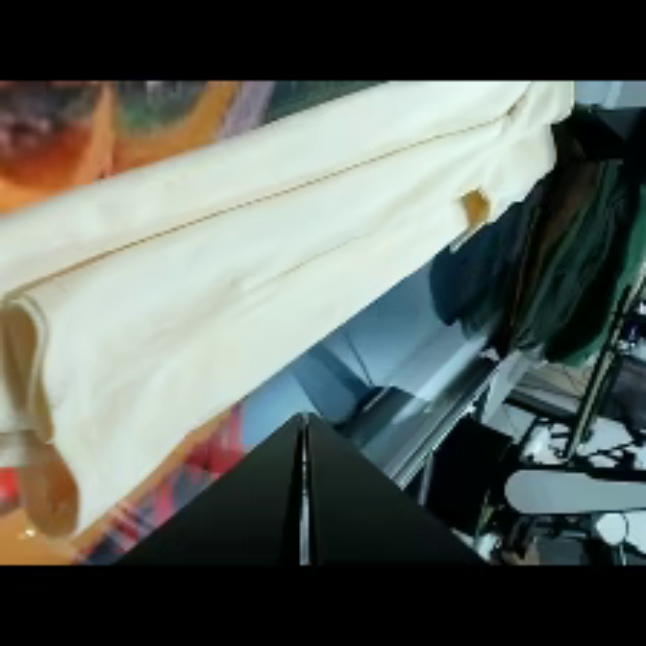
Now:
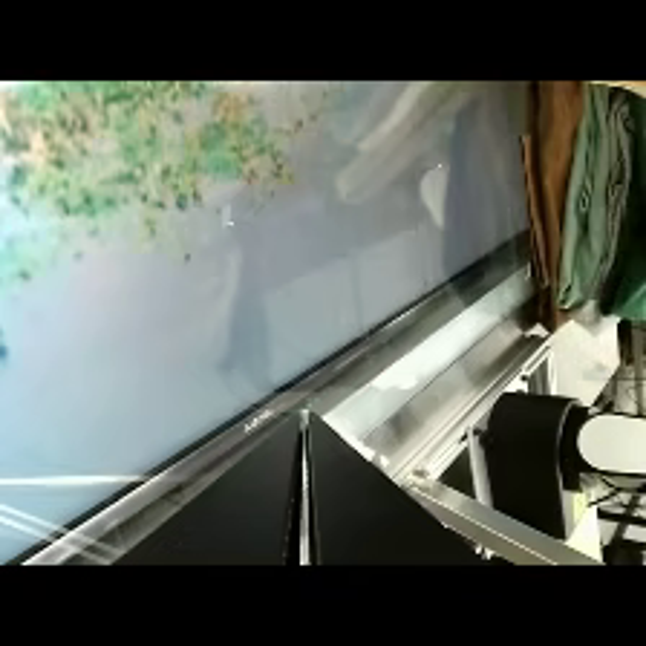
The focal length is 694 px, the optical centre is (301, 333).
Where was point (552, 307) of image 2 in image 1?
[510, 341]
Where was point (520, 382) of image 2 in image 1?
[471, 407]
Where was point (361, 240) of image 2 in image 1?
[405, 320]
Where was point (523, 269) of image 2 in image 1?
[498, 310]
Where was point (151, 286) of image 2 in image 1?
[276, 394]
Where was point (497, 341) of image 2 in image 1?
[463, 369]
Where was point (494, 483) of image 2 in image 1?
[434, 484]
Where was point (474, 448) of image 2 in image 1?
[429, 463]
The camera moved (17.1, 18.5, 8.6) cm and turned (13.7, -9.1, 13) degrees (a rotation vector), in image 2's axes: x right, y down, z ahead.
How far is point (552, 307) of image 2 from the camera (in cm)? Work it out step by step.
Same point in image 1: (510, 341)
Lens distortion: small
Corrected for the turn = (510, 341) rotated by (-13.7, 9.1, -13) degrees = (660, 450)
Disparity in y = 450 − 307 = 143 px
Pixels from centre = 450 − 333 = 117 px
Depth = (focal length × move down − pixels from centre × move ahead) ÷ disparity = (694 × 18.5 − 117 × 8.6) ÷ 143 = (12839 − 1006.2) ÷ 143 = 11832.8 ÷ 143 = 82.7 cm
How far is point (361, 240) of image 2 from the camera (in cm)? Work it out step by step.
Same point in image 1: (405, 320)
Lens distortion: small
Corrected for the turn = (405, 320) rotated by (-13.7, 9.1, -13) degrees = (538, 452)
Disparity in y = 452 − 240 = 212 px
Pixels from centre = 452 − 333 = 119 px
Depth = (focal length × move down − pixels from centre × move ahead) ÷ disparity = (694 × 18.5 − 119 × 8.6) ÷ 212 = (12839 − 1023.4) ÷ 212 = 11815.6 ÷ 212 = 55.7 cm
